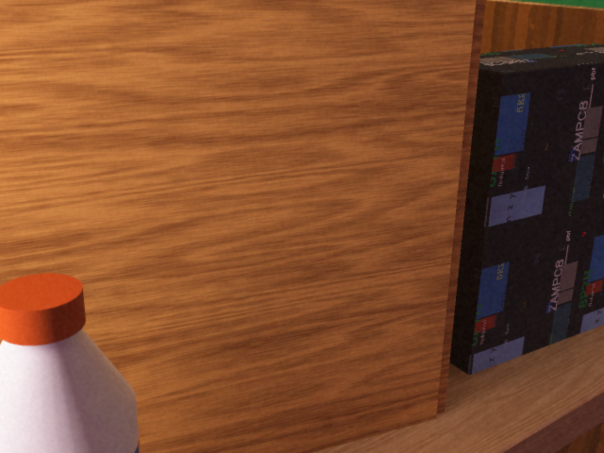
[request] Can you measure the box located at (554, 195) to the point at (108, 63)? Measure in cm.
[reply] 31.2
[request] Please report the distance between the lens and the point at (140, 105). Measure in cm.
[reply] 32.3
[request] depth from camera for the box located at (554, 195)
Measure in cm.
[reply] 49.9
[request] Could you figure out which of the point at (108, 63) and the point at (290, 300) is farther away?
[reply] point at (290, 300)
